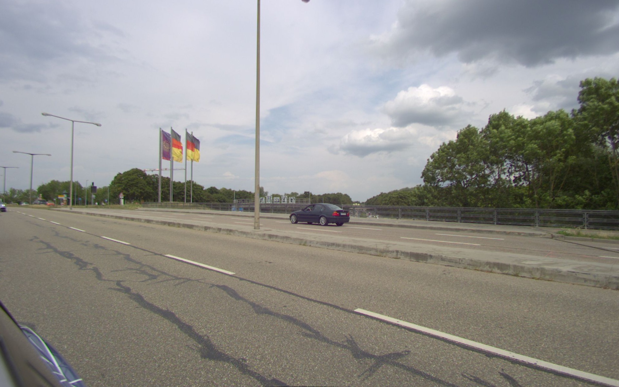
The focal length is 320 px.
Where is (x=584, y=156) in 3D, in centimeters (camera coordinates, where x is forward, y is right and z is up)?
(2100, 1826, 229)

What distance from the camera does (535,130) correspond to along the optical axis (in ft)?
60.0

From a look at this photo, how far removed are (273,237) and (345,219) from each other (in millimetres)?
8471

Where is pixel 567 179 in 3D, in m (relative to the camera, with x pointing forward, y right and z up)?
(21.33, 17.41, 0.83)

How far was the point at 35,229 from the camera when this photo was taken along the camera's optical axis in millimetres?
16963

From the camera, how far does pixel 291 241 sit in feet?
33.3

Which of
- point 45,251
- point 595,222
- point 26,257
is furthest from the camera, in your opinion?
point 595,222

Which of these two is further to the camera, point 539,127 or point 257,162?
point 539,127

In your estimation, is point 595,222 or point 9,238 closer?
point 9,238

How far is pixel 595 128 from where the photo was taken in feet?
68.1

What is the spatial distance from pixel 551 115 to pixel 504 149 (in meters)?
3.99

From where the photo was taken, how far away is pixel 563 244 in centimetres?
1211

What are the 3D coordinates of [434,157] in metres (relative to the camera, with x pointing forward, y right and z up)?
(26.39, 10.62, 2.78)

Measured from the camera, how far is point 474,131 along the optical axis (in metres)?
22.3

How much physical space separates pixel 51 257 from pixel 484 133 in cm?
2639

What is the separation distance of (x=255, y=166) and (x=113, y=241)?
18.7ft

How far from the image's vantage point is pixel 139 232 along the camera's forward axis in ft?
47.7

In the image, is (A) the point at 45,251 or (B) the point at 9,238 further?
(B) the point at 9,238

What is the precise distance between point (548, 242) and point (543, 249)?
3.36 metres

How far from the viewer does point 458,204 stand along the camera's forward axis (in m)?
24.2

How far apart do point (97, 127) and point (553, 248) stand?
44800mm

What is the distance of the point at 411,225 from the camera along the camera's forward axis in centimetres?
2082

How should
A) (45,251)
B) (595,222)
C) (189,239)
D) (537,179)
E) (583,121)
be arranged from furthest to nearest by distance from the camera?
(537,179), (583,121), (595,222), (189,239), (45,251)
